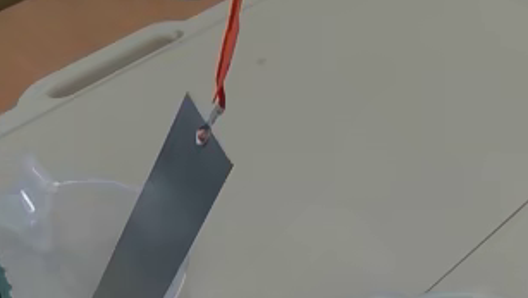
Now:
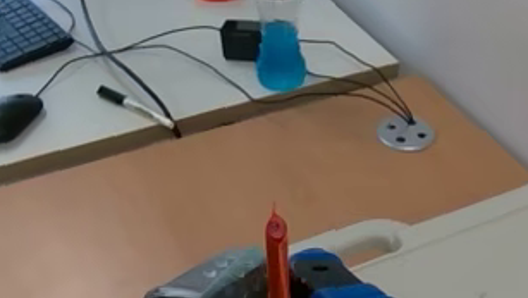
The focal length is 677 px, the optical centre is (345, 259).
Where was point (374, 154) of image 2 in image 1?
[166, 6]
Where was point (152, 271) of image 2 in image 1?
out of view
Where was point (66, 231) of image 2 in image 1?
out of view
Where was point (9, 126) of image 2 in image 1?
out of view
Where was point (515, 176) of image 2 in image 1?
hidden
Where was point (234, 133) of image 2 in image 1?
[20, 12]
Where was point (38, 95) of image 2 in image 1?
out of view
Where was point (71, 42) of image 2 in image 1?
out of view
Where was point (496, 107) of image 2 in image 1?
out of view
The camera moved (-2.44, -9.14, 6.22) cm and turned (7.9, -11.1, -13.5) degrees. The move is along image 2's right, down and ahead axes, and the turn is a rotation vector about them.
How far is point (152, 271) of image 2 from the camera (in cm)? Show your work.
In image 1: out of view, so can't triangulate
Estimated depth ≈ 69.6 cm
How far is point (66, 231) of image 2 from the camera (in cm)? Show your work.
In image 1: out of view, so can't triangulate
Estimated depth ≈ 73.2 cm
